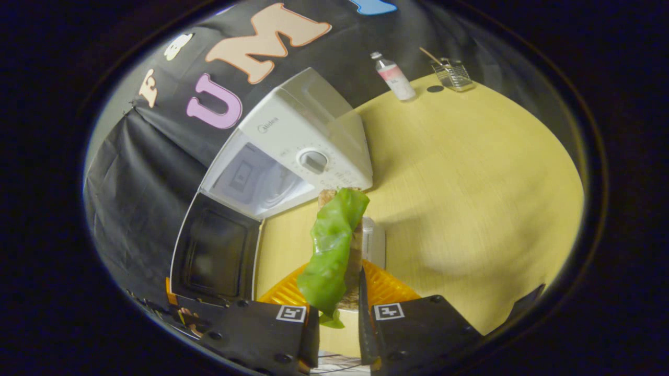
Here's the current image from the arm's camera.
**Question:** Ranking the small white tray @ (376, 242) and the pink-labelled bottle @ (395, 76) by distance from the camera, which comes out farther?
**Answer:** The pink-labelled bottle.

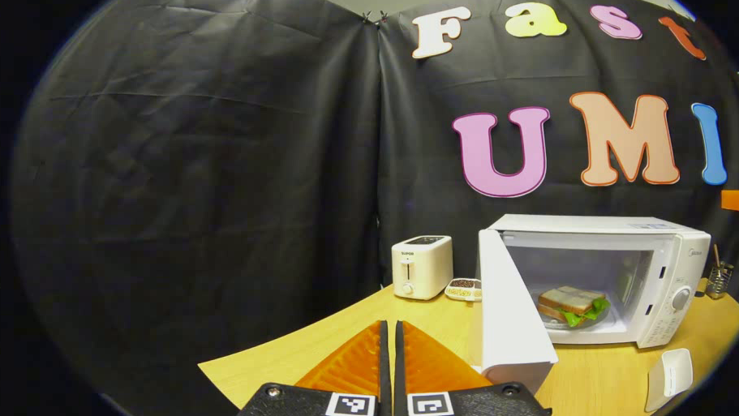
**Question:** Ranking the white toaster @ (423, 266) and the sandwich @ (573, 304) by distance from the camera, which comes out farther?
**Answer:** The white toaster.

